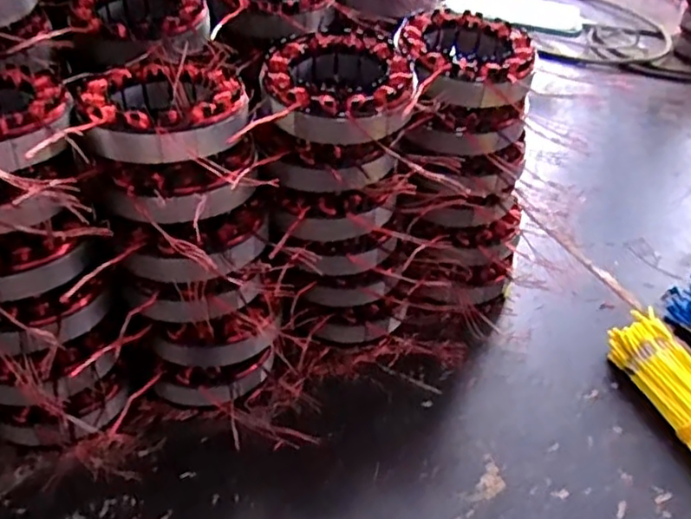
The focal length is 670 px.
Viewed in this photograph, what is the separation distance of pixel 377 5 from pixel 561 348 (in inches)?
11.14

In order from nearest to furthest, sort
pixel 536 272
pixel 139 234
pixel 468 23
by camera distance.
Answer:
pixel 139 234
pixel 468 23
pixel 536 272

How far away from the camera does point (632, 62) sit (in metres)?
0.911

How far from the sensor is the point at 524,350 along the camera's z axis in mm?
485

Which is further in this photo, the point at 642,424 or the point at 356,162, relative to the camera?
the point at 642,424

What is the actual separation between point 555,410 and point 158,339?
0.849ft

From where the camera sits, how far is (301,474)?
0.391 metres

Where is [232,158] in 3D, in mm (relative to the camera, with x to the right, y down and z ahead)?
(-62, -55, 368)

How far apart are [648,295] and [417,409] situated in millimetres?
228

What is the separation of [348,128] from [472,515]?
0.226m

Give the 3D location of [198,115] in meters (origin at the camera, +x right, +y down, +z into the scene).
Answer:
(-0.073, -0.071, 0.335)

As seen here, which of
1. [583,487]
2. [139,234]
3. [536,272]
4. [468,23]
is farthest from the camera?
[536,272]

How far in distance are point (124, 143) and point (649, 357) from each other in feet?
1.168

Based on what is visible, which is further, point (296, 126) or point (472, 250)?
point (472, 250)

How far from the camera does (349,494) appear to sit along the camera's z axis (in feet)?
1.263

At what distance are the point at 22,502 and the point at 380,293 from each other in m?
0.239

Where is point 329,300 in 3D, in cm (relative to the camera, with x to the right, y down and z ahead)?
(-1.1, 2.8, 45.6)

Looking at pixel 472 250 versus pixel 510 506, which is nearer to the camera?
pixel 510 506

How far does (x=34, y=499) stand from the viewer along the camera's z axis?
1.210 feet

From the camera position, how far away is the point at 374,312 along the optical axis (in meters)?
0.460

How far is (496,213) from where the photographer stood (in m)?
0.468

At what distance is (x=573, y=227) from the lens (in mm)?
593

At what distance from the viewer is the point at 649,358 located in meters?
0.450
